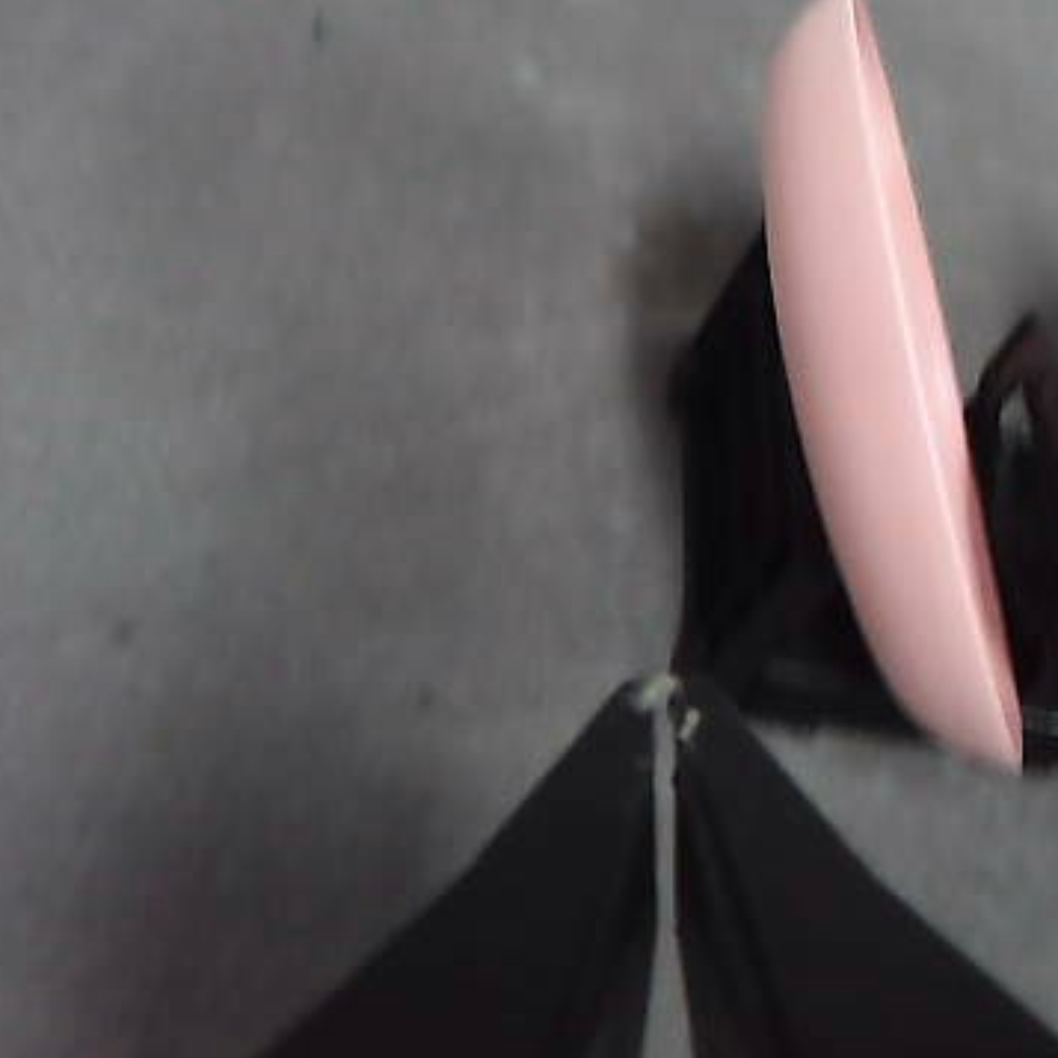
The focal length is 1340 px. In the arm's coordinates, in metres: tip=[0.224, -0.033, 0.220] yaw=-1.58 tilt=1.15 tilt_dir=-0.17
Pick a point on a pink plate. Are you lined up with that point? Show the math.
Pink plate: at (857, 294)
Where the gripper would land if it went straight down: below the image
Offset right in the image ≈ 0.056 m
Offset up in the image ≈ 0.131 m
Image right, in the arm's axes = (cos(yaw), sin(yaw)) = (cos(-1.58), sin(-1.58)) = (-0.009, -1.000)
Image up, in the arm's axes = (-sin(yaw), cos(yaw)) = (1.000, -0.009)
Move = offset right × image right + offset up × image up = 0.056 × (-0.009, -1.000) + 0.131 × (1.000, -0.009) = (0.130, -0.057) m
Target = tip + move = (0.224, -0.033) + (0.130, -0.057) = (0.354, -0.090) m
Distance to move = √(0.130² + (-0.057)²) = 0.142 m
Lined up (within 0.02 m)? 0.142 ≥ 0.02, so no
